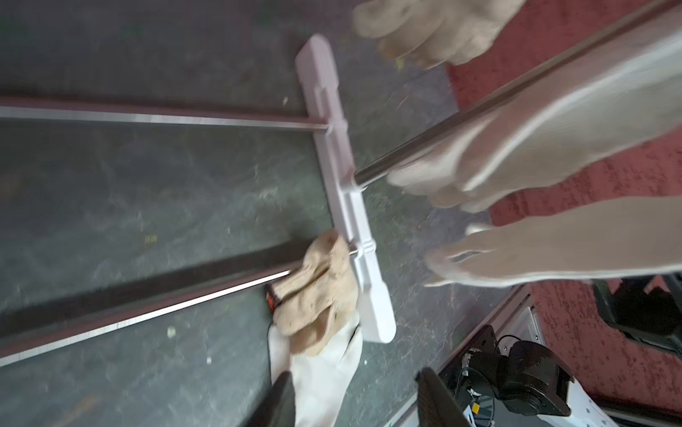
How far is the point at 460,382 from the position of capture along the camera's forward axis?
1.479ft

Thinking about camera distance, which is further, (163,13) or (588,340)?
(588,340)

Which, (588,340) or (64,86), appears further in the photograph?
(588,340)

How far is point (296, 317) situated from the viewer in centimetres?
30.3

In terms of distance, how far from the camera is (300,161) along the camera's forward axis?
15.23 inches

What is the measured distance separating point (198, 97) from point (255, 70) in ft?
0.28

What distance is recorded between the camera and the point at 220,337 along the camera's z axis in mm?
291

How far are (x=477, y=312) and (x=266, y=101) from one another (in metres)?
0.51

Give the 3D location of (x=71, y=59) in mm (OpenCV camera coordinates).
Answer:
(-243, -130, 275)

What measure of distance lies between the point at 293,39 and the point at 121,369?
41.8 cm

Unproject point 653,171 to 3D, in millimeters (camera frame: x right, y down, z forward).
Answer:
(556, -69, 475)

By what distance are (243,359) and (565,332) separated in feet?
2.40

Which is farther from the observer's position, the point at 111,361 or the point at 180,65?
the point at 180,65

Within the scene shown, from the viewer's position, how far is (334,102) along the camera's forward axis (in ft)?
1.26

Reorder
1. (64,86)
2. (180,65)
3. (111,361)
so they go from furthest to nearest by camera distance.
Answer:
(180,65) > (64,86) > (111,361)

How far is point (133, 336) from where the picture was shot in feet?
0.83

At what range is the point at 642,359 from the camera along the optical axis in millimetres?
536

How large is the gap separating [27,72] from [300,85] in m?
0.27

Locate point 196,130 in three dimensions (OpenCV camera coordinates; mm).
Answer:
(-156, -84, 323)

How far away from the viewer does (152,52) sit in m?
0.32

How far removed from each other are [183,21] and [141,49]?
0.204 ft

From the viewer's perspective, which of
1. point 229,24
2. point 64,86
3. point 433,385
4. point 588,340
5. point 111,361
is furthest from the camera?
point 588,340

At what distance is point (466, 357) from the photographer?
18.56 inches
